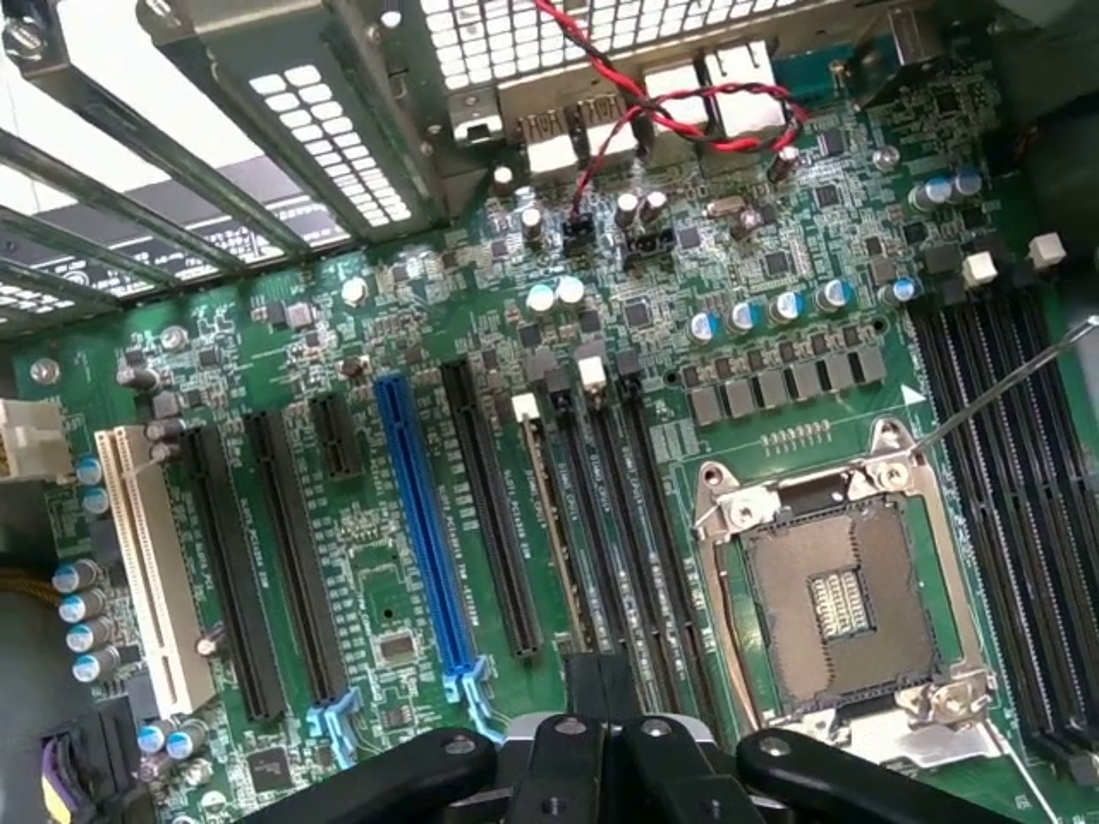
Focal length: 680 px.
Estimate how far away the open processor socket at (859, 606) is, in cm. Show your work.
Physical size ≈ 7.8 cm
Opposite edges: (718, 641), (964, 581)
Size in the image = √((964 - 718)² + (641 - 581)²) = 253 px
Distance = focal length · physical size / size in the image = 680 · 7.8 / 253 = 21.0 cm
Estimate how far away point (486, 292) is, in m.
0.21
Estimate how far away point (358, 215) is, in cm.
18.7
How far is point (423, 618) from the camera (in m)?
0.21
